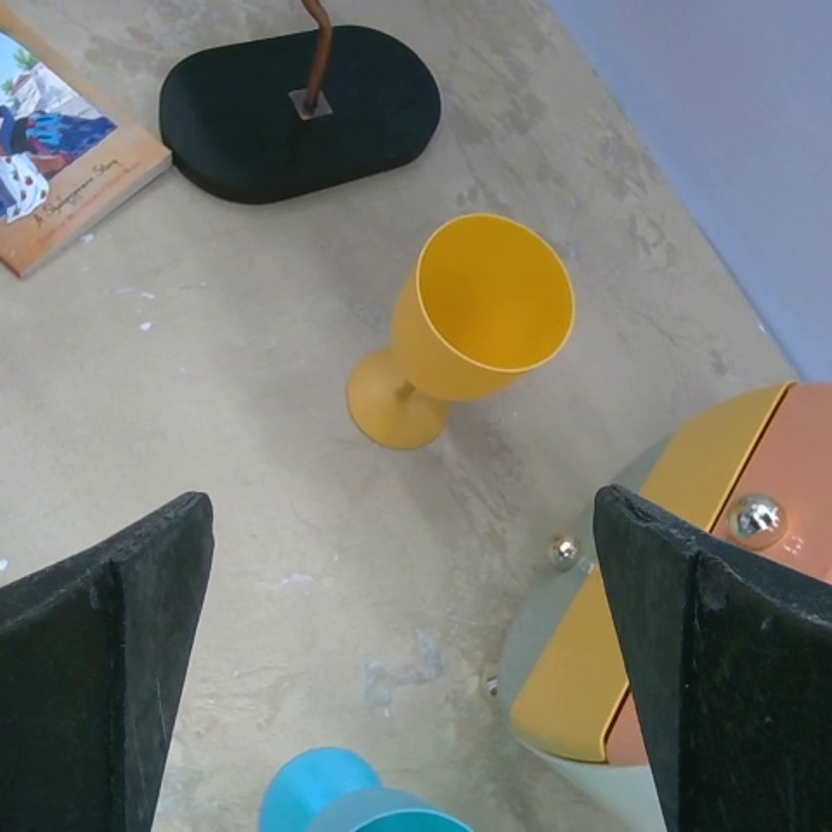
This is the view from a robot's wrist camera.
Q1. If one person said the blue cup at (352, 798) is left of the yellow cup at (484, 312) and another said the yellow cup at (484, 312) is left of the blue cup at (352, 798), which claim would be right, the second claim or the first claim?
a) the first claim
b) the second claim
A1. a

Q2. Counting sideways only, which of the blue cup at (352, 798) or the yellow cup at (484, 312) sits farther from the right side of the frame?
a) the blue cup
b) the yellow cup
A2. a

